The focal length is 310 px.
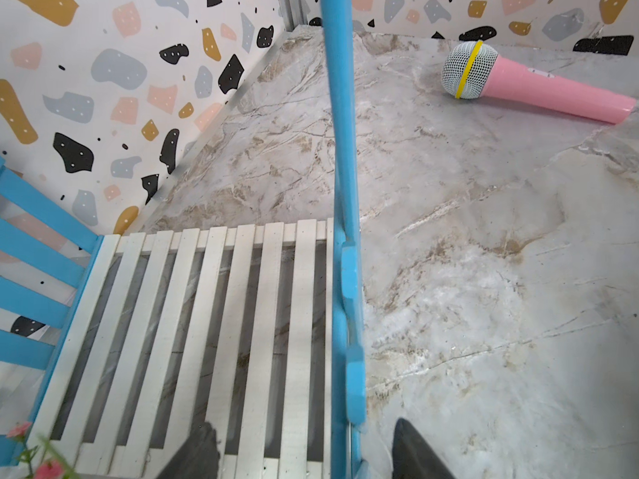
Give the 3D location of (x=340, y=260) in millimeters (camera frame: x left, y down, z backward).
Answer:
(-7, 7, -110)

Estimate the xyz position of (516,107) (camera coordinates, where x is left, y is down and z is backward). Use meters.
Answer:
(-0.217, -0.136, -0.361)

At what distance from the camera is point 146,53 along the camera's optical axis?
377mm

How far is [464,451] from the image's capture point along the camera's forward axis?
0.208 meters

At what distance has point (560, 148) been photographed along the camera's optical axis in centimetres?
32.7

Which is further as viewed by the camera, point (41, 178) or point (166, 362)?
point (41, 178)

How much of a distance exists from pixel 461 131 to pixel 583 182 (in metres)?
0.121

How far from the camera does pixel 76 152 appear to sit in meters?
0.326

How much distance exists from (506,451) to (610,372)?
0.094 metres

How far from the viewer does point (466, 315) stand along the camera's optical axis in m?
0.255

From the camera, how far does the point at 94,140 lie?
0.340 meters

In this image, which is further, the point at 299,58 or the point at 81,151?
the point at 299,58

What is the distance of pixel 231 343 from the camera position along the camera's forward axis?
0.252 metres

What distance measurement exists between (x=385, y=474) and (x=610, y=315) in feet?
0.675

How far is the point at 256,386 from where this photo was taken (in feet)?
0.752

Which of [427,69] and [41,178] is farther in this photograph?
[427,69]

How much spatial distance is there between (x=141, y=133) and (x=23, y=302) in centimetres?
22.8

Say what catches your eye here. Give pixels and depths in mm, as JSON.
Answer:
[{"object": "rack", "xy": [88, 420], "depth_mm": 236}]
